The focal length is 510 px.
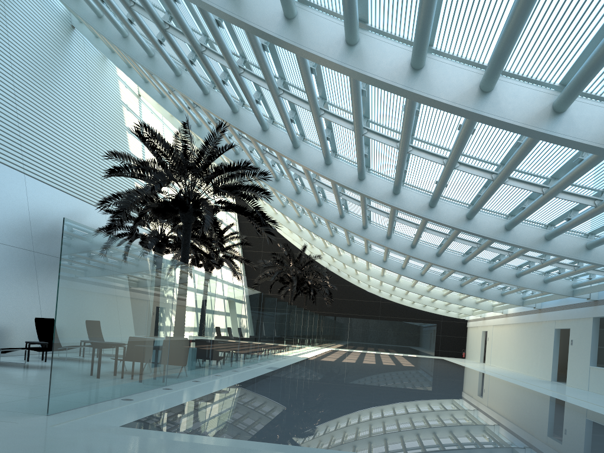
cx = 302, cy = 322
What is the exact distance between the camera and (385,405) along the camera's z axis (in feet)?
35.1

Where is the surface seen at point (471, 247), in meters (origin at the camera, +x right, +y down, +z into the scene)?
(5.74, -2.53, 17.42)

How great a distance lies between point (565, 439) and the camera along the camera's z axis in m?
8.29

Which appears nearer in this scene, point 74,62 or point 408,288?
point 74,62

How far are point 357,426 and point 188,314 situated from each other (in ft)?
17.5

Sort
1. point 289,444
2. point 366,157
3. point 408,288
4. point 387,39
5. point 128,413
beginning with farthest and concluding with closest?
point 408,288 > point 366,157 > point 128,413 > point 387,39 > point 289,444

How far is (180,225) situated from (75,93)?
6.91 meters

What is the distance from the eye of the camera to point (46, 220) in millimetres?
17261

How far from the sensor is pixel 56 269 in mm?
17422

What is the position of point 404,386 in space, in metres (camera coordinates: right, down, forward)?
(3.00, 1.89, 15.10)

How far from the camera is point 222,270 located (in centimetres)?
3799

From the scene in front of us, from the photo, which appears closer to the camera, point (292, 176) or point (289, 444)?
point (289, 444)

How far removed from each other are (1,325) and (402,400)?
11.2 m

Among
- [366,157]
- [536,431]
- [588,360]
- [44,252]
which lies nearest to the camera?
[536,431]

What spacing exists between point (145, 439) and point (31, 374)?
635cm

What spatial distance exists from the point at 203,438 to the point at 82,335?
260cm

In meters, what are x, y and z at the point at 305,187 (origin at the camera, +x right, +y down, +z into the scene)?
(0.12, -5.17, 19.79)

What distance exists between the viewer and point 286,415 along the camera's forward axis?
8.55 meters

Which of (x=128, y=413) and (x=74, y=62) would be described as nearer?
(x=128, y=413)

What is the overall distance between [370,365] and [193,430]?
18.0 meters

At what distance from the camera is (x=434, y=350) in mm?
41584

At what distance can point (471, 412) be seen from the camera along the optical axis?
10640 mm

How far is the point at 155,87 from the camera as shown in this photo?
19.4 metres
